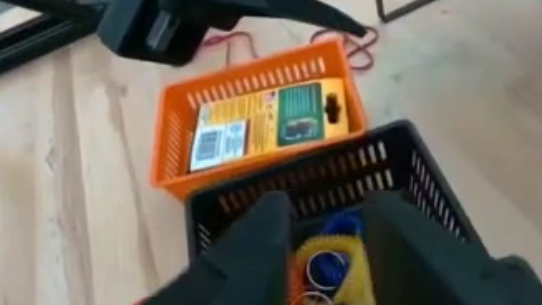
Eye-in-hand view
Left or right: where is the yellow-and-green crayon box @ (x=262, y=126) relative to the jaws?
Left
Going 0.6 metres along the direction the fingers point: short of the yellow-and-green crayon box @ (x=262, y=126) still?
No
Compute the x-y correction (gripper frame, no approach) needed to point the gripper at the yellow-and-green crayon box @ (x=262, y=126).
0.019 metres left, then 0.086 metres down
